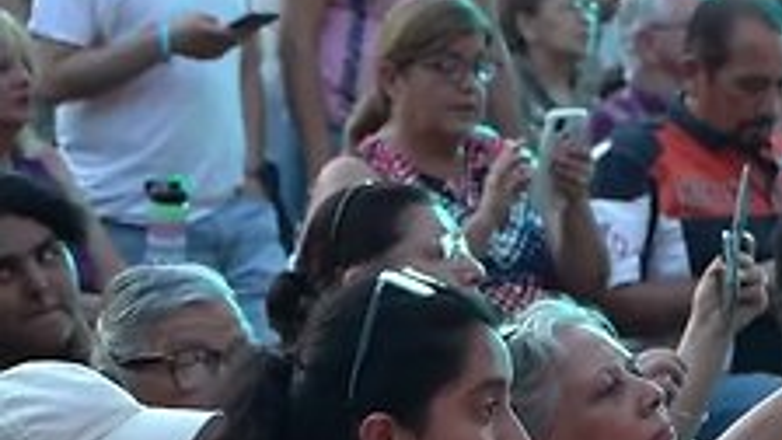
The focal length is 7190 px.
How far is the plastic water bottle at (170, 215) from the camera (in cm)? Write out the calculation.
Opposite edges: (167, 177), (167, 263)
Physical size ≈ 20.4 cm
Apparent size = 263 - 177 = 86 px
Distance = focal length * physical size / apparent size = 7190 * 20.4 / 86 = 1705.5 cm
